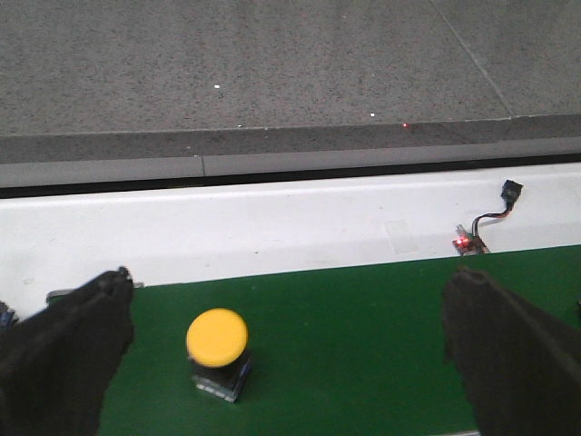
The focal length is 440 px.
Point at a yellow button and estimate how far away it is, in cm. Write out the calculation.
Location: (216, 338)
Opposite edges: (186, 337), (247, 337)
Size in pixels = 247 - 186 = 61 px
Physical size ~ 3.7 cm
Distance = focal length * physical size / size in pixels = 440 * 3.7 / 61 = 26.7 cm
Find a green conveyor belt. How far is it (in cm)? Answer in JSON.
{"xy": [346, 345], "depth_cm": 36.3}
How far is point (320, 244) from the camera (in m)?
0.507
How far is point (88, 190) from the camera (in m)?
0.540
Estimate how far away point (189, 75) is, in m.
0.547
